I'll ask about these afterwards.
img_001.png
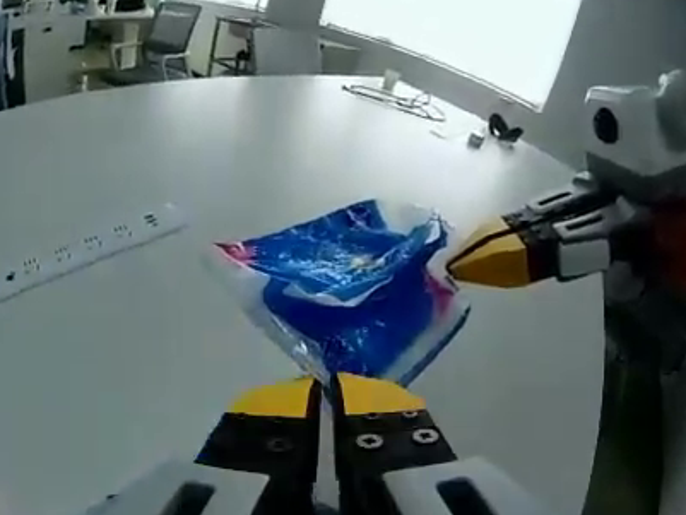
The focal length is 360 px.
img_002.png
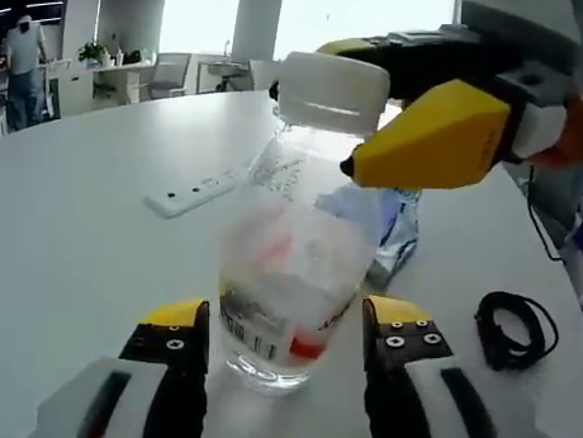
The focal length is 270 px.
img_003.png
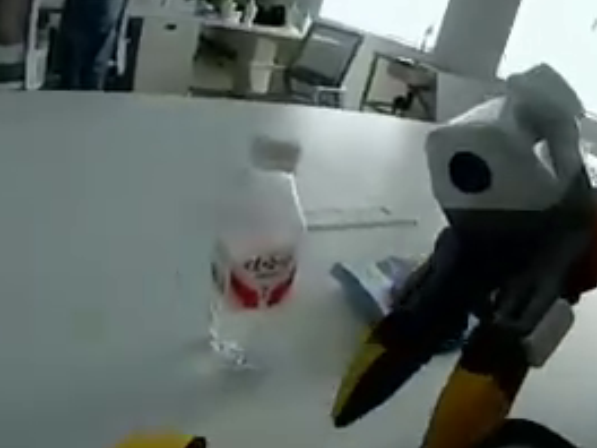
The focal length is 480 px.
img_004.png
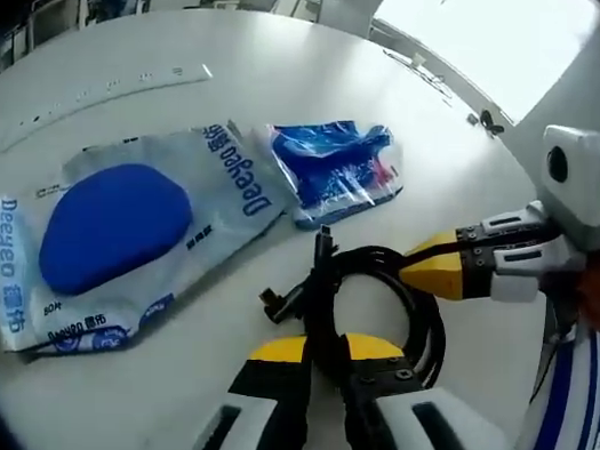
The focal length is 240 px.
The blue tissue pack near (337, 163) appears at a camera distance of 7 inches.
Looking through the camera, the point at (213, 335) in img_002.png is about 7 inches away.
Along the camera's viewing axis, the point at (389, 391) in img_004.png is 2 inches out.
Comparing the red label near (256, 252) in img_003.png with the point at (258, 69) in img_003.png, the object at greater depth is the point at (258, 69) in img_003.png.
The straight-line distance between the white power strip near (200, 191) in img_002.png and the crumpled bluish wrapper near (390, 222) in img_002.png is 9 inches.
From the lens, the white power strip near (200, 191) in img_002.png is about 13 inches away.
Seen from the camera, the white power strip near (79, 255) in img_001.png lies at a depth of 13 inches.
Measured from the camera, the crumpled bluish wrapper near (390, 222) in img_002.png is 12 inches away.
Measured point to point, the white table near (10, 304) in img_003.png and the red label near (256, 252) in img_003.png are 9 inches apart.
